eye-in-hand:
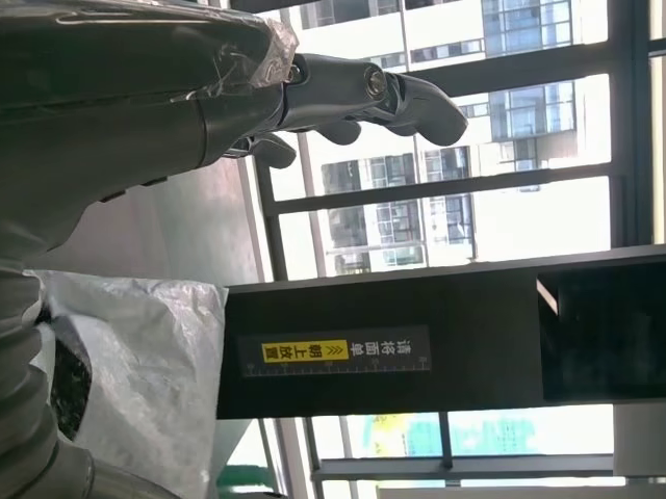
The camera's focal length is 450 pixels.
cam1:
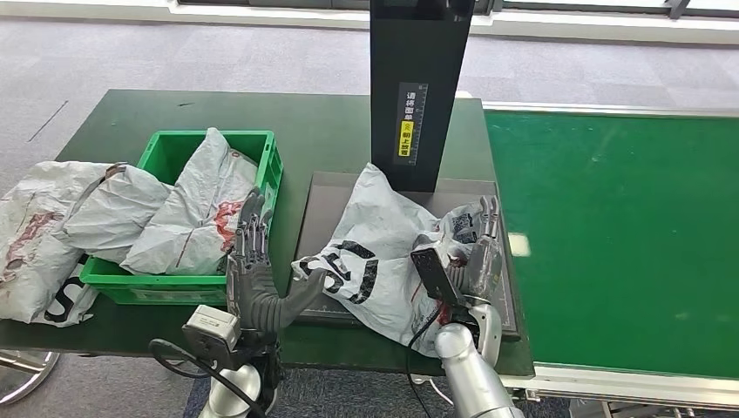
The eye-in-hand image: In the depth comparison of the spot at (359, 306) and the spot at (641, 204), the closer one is the spot at (359, 306).
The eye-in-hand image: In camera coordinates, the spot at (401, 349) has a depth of 42.9 cm.
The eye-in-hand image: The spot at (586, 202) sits 229.0 cm from the camera.
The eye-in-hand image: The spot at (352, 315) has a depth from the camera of 43.3 cm.
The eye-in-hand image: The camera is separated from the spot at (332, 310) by 43.6 cm.
